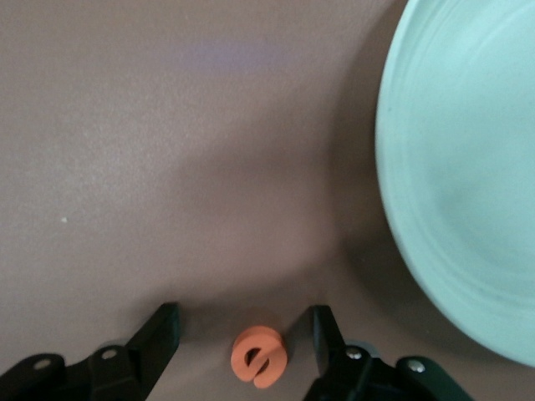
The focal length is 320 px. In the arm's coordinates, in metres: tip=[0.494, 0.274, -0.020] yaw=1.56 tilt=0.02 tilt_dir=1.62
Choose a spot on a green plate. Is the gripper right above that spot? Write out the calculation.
Green plate: at (468, 183)
Spot straight below the gripper: (248, 319)
Gap right in the image ~ 0.096 m
Gap up in the image ~ 0.069 m
Image right, in the arm's axes = (cos(yaw), sin(yaw)) = (cos(1.56), sin(1.56)) = (0.011, 1.000)
Image up, in the arm's axes = (-sin(yaw), cos(yaw)) = (-1.000, 0.011)
Move = gap right * image right + gap up * image up = 0.096 * (0.011, 1.000) + 0.069 * (-1.000, 0.011) = (-0.068, 0.097) m
Target = tip + move = (0.494, 0.274) + (-0.068, 0.097) = (0.426, 0.371) m
Distance to move = sqrt((-0.068)**2 + 0.097**2) = 0.118 m
Lined up (within 0.02 m)? 0.118 >= 0.02, so no
